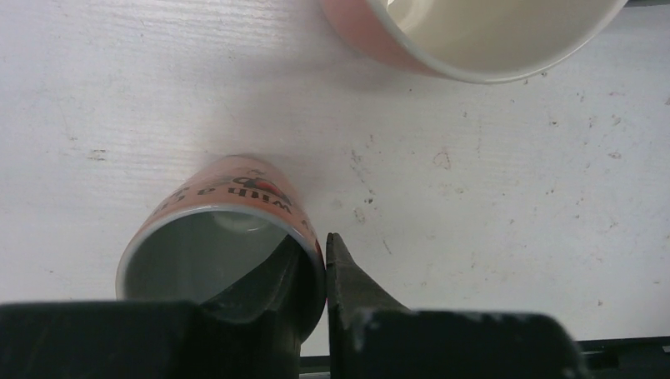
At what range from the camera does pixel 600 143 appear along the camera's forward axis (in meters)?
0.23

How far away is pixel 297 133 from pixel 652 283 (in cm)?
31.1

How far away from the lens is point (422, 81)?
197mm

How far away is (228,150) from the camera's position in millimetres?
190

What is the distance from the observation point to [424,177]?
0.713 ft

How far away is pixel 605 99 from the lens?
0.22m

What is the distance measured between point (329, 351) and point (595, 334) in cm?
34.7

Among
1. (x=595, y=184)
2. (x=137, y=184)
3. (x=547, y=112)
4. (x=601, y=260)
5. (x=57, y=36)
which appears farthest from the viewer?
(x=601, y=260)

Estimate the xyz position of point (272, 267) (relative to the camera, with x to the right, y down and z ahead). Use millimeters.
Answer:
(-18, 22, 100)

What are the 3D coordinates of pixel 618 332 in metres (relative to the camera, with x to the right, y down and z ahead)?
(0.241, 0.122, 0.303)

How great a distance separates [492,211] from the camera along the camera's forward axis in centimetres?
23.5

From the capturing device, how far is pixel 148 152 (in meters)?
0.18

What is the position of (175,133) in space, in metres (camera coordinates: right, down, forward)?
(-0.081, -0.028, 0.182)

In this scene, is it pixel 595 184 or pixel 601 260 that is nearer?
pixel 595 184

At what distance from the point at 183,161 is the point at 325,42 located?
95 mm

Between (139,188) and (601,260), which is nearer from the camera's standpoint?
(139,188)

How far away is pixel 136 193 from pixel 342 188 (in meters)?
0.11

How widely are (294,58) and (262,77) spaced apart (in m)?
0.02

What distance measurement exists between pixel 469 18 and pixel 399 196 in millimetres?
103

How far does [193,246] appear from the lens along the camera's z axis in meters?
0.15

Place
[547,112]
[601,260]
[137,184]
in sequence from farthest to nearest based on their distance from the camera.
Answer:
1. [601,260]
2. [547,112]
3. [137,184]

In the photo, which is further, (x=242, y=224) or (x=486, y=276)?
(x=486, y=276)

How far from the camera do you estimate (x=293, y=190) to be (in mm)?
201
